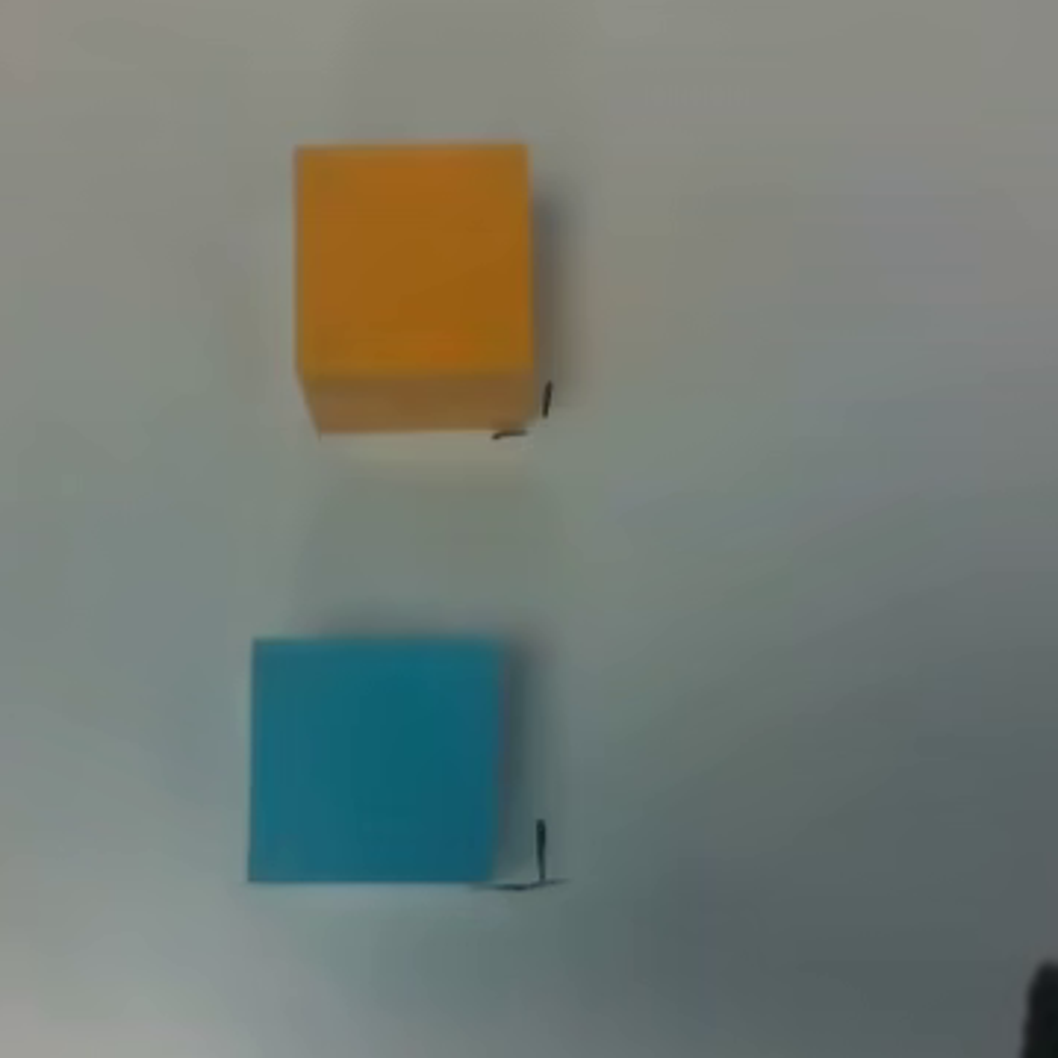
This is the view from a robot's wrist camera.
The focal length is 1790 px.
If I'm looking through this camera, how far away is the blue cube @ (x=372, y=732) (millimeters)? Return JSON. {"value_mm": 293}
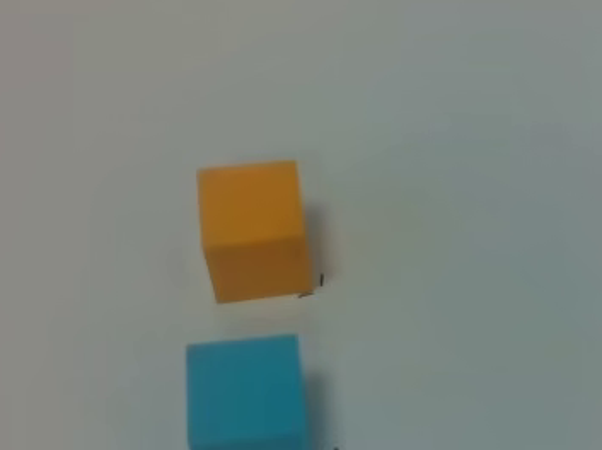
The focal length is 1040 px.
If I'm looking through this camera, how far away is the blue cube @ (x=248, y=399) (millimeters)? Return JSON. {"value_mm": 362}
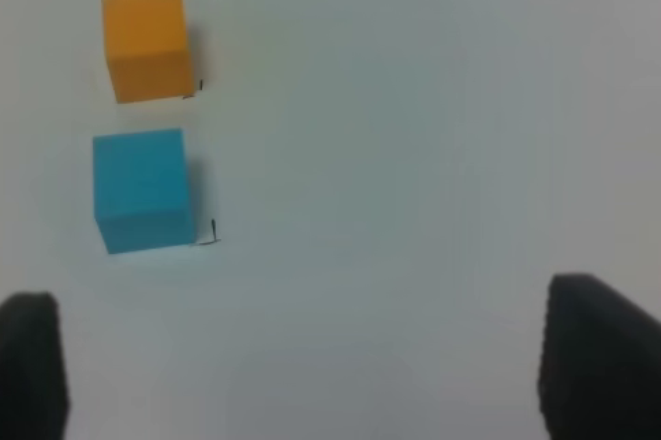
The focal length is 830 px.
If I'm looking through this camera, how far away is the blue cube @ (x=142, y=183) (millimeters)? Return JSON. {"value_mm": 361}
